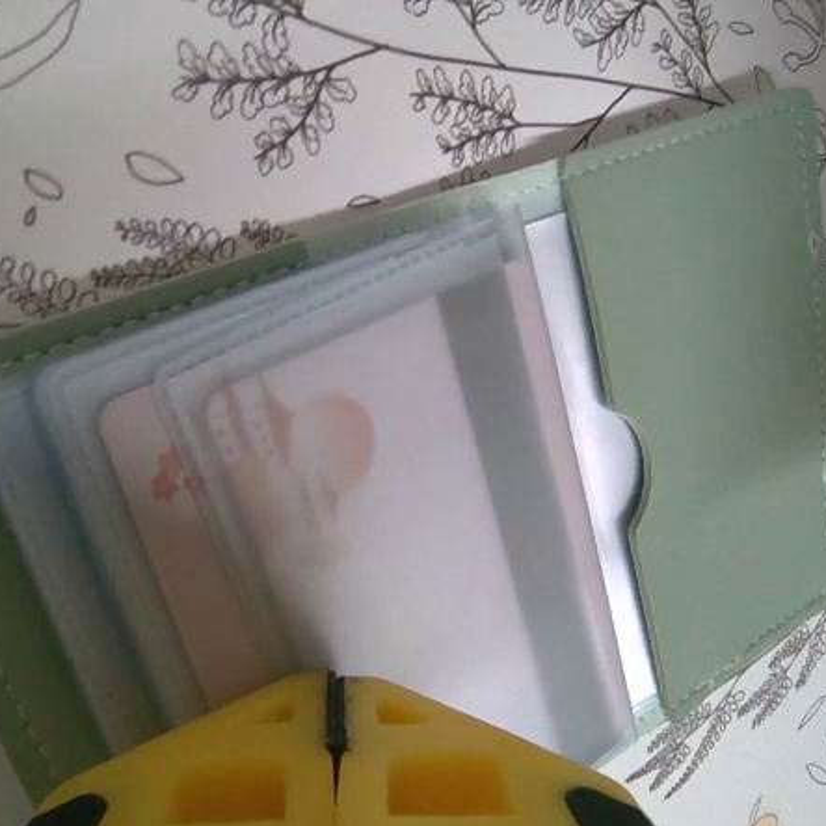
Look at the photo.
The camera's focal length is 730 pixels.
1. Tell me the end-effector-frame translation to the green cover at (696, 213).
0.066 meters right; 0.053 meters up; 0.066 meters forward
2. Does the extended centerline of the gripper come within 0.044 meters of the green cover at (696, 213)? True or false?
false
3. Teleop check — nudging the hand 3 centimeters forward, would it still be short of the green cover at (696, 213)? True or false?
true
